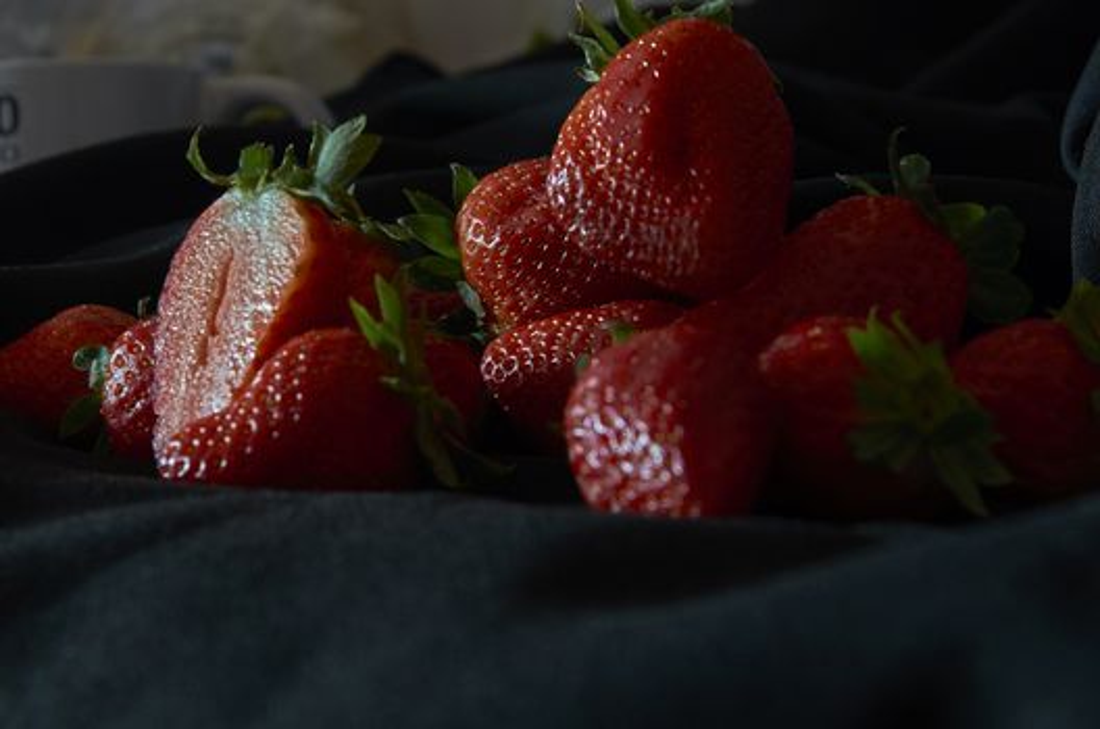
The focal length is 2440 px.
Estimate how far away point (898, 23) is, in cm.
68.9
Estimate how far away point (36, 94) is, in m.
0.626
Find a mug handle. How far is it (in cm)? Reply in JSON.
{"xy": [259, 96], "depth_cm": 68.1}
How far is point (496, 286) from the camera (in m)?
0.352
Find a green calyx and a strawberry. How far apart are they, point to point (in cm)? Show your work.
Green calyx: at (419, 386), depth ≈ 32.0 cm
Strawberry: at (884, 263), depth ≈ 32.4 cm
Difference in the image plane ≈ 6.3 cm
Depth difference = 32.4 - 32.0 = 0.4 cm
Distance = √(difference in the image plane² + depth difference²) = √(6.3² + 0.4²) = 6.3 cm
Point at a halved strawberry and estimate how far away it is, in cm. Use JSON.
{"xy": [263, 269], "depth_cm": 34.3}
